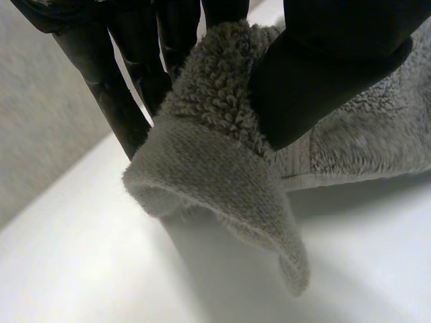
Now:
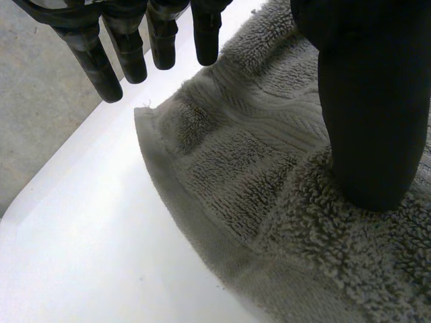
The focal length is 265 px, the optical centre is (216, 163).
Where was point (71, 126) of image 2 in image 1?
[50, 178]
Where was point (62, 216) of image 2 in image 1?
[36, 261]
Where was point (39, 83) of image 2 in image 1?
[28, 140]
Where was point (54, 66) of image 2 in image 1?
[43, 127]
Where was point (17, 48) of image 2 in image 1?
[14, 112]
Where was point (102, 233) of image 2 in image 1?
[71, 276]
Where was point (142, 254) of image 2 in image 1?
[101, 292]
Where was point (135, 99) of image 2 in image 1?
[111, 161]
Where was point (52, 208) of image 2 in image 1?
[25, 254]
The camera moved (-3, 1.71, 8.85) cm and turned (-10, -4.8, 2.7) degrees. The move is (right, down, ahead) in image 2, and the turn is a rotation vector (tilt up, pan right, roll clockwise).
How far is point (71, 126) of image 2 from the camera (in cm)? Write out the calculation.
Same point in image 1: (50, 178)
Lens distortion: small
Without the rotation = (50, 178) rotated by (10, 4.8, -2.7) degrees = (79, 139)
Shift in y = 139 - 126 = 13 px
Pixels from centre = 139 - 163 = -24 px
Depth = (focal length * move down - pixels from centre * move ahead) / shift = (265 * 1.71 - (-24) * 8.85) / 13 = (453.15 - (-212.4)) / 13 = 665.55 / 13 = 51.2 cm
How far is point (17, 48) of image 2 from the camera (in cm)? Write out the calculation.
Same point in image 1: (14, 112)
Lens distortion: small
Without the rotation = (14, 112) rotated by (10, 4.8, -2.7) degrees = (36, 76)
Shift in y = 76 - 48 = 28 px
Pixels from centre = 76 - 163 = -87 px
Depth = (focal length * move down - pixels from centre * move ahead) / shift = (265 * 1.71 - (-87) * 8.85) / 28 = (453.15 - (-769.95)) / 28 = 1223.1 / 28 = 43.7 cm
